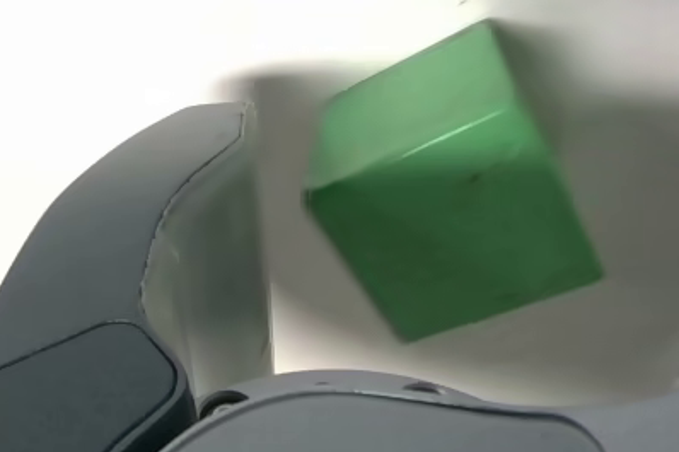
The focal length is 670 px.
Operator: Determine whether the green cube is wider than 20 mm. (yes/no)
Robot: Yes
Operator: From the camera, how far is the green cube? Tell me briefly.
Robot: Approximately 112 mm.
